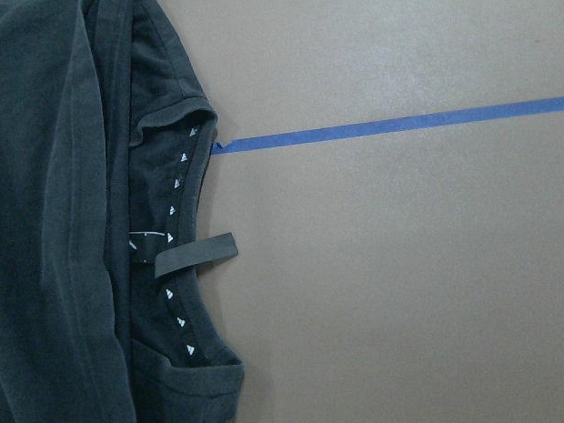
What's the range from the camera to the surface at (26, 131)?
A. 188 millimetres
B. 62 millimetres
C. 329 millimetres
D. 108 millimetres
C
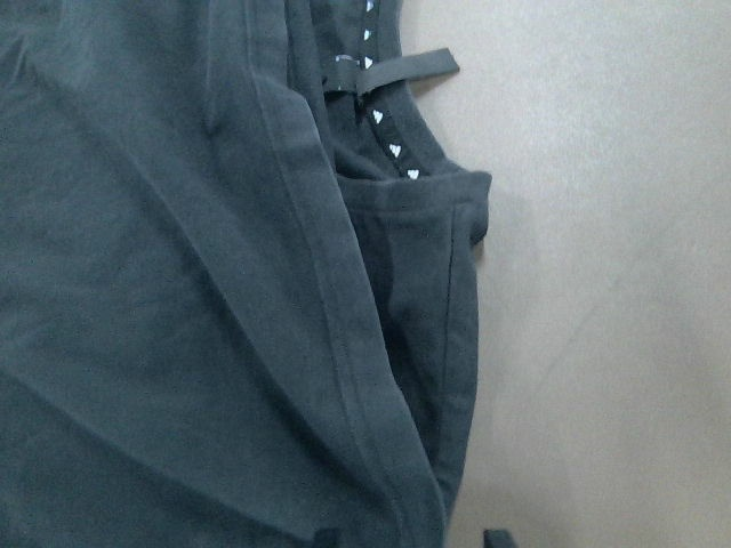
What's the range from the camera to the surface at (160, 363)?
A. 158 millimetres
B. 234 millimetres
B
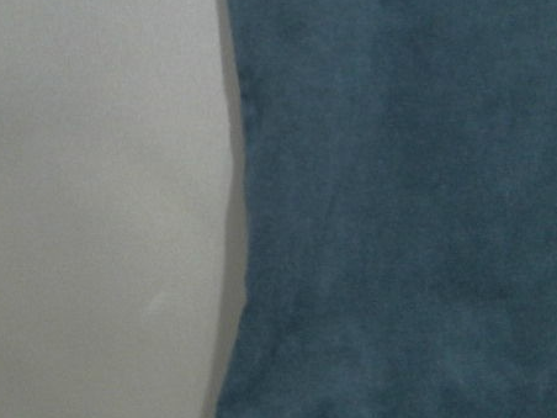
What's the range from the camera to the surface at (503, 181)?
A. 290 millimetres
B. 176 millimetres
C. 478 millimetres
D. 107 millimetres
B
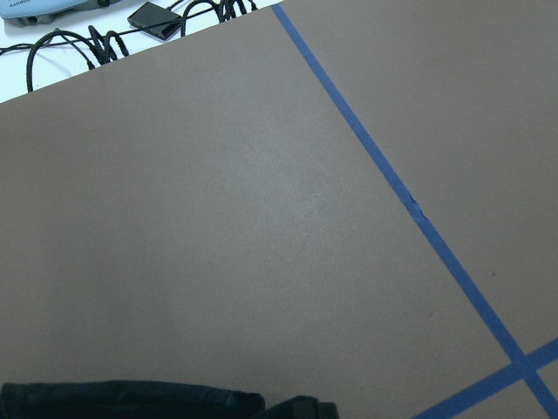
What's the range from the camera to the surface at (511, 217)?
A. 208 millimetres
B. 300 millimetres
B
